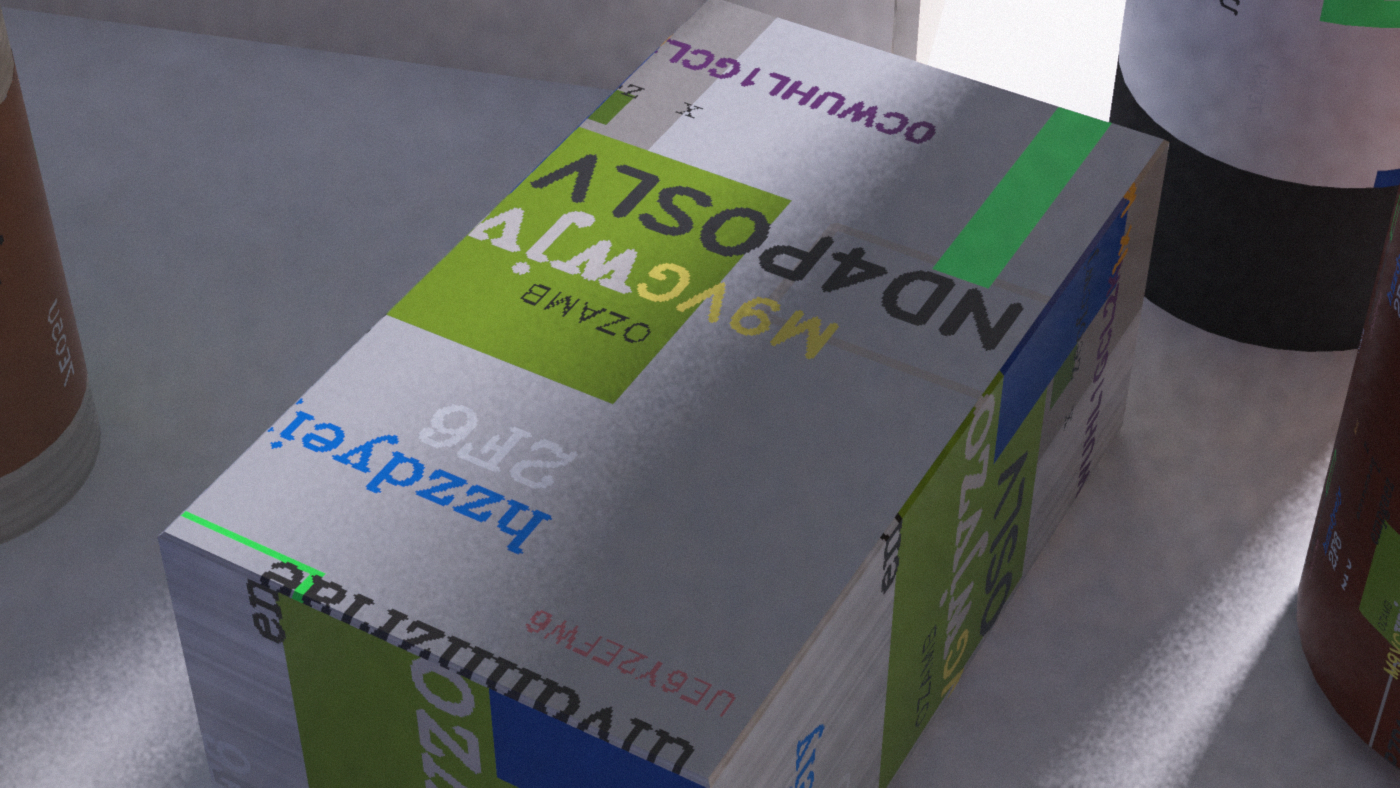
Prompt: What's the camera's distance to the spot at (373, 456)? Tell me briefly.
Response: Somewhere near 34.2 centimeters.

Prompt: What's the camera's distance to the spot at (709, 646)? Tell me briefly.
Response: Somewhere near 31.5 centimeters.

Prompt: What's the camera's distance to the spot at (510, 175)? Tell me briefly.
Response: Somewhere near 50.1 centimeters.

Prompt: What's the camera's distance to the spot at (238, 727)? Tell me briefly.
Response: Somewhere near 35.3 centimeters.

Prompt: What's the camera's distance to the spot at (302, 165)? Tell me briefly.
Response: Somewhere near 50.3 centimeters.

